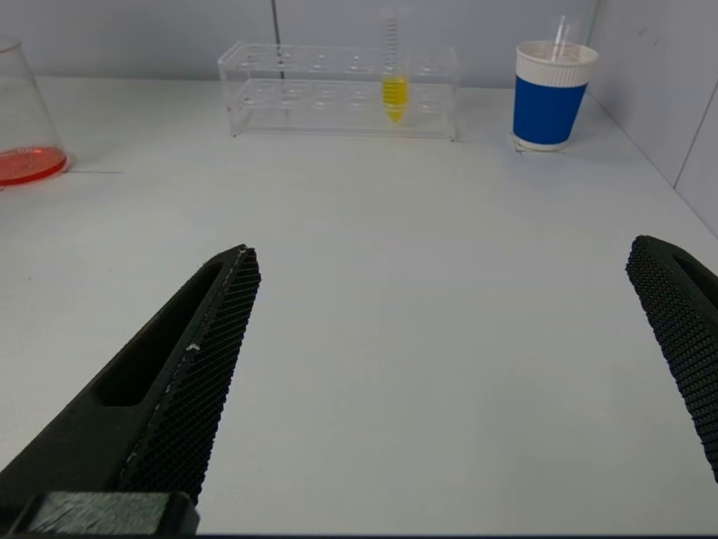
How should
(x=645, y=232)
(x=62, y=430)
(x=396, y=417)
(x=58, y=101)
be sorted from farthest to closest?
(x=58, y=101) → (x=645, y=232) → (x=396, y=417) → (x=62, y=430)

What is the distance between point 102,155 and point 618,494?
20.00 inches

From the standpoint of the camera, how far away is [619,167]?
18.04 inches

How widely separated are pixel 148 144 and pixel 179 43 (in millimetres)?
225

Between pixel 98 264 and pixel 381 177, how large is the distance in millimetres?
235

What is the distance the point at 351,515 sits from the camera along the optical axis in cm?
20.8

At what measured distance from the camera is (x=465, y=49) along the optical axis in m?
0.638

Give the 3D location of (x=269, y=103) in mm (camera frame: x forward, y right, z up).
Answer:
(566, -98, 187)

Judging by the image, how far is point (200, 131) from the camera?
1.774 feet

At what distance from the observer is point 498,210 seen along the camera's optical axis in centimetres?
40.2

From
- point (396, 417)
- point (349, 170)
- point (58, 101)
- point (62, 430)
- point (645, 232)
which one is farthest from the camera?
point (58, 101)

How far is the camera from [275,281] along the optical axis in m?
0.336

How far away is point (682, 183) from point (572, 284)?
0.622 ft

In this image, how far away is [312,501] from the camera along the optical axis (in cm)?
21.4

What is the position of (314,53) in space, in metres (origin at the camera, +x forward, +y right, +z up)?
(0.656, -0.057, 0.284)

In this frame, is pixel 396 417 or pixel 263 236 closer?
pixel 396 417

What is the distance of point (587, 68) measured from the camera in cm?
43.3

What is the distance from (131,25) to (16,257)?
0.422 metres

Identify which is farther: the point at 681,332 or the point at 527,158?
the point at 527,158

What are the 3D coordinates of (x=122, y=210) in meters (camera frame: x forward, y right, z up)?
(0.416, -0.189, 0.048)

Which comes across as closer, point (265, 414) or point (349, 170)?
point (265, 414)

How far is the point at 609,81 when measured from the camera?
566 millimetres

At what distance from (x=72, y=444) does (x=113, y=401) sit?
0.038ft
